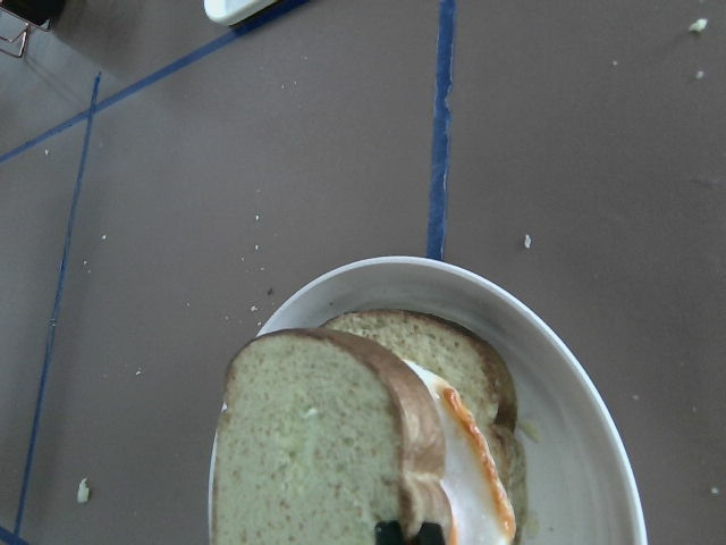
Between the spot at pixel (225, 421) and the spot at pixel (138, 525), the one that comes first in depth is the spot at pixel (225, 421).
